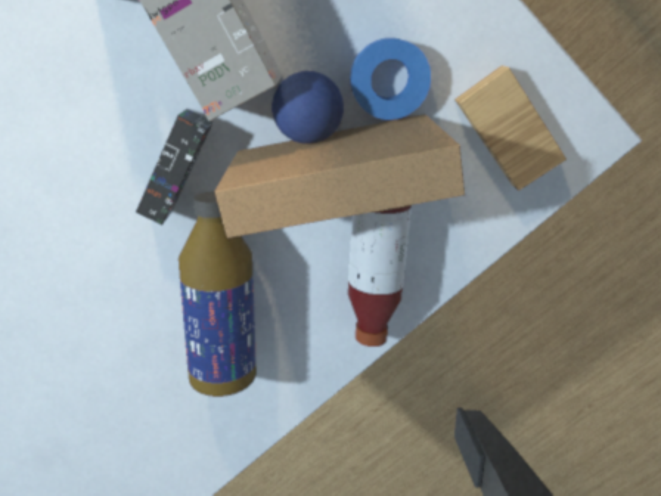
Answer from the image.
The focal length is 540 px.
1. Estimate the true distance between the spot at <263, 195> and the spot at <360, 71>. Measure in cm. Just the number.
13.9
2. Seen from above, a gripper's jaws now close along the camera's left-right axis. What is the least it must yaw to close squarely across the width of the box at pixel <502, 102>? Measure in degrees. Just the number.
33
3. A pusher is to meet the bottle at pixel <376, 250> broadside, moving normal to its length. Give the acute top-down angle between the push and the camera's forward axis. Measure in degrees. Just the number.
87
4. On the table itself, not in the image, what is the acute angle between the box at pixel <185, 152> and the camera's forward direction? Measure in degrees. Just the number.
32
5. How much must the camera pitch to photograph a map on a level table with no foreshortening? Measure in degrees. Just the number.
24
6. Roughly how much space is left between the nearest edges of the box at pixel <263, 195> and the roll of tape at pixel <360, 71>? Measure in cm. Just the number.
0.4
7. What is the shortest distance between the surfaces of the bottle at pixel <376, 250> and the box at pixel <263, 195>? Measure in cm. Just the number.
0.9
